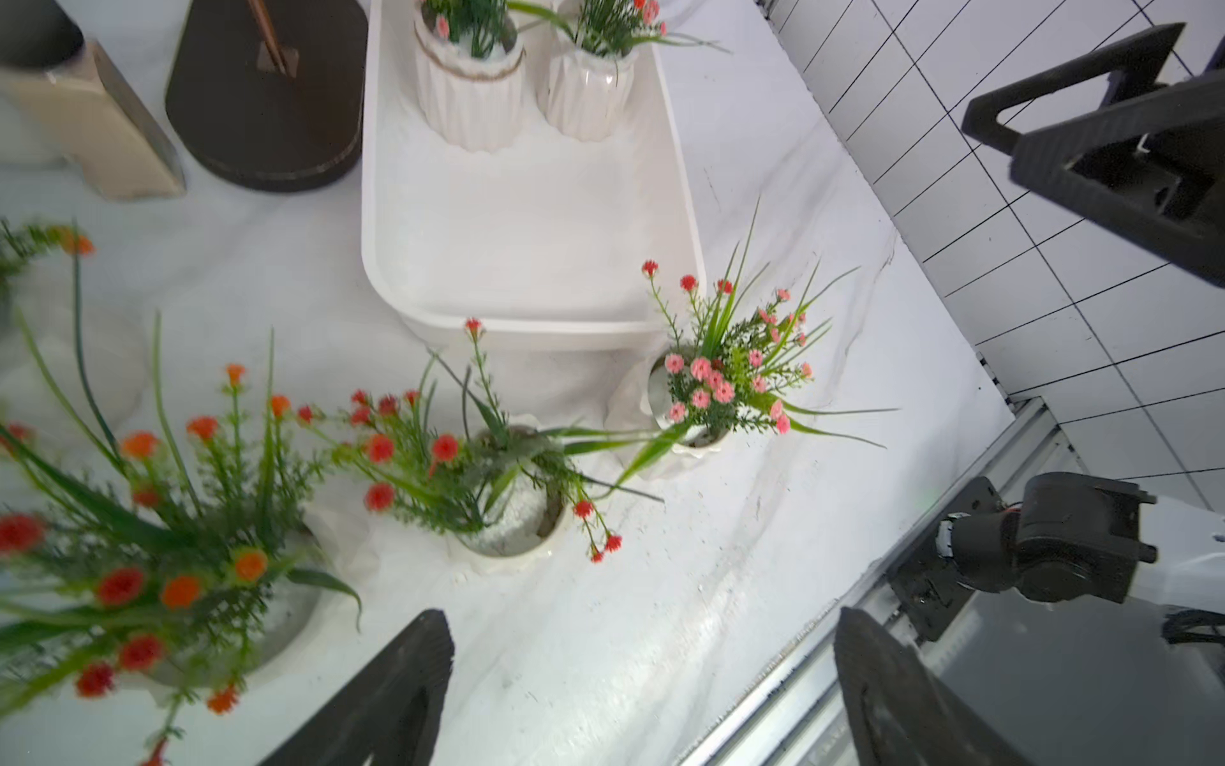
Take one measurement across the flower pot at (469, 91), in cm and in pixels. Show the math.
Physical span ≈ 8.9 cm
Edges: (416, 81), (524, 81)
Apparent span = 524 - 416 = 108 px
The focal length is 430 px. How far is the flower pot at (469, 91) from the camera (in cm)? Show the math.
Distance from the camera = focal length · physical span / apparent span = 430 · 8.9 / 108 = 35.4 cm
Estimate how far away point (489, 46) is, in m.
0.344
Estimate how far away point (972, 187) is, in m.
0.564
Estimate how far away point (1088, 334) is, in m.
0.517
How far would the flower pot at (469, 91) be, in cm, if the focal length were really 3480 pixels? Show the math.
Distance from the camera = focal length · physical span / apparent span = 3480 · 8.9 / 108 = 286.8 cm
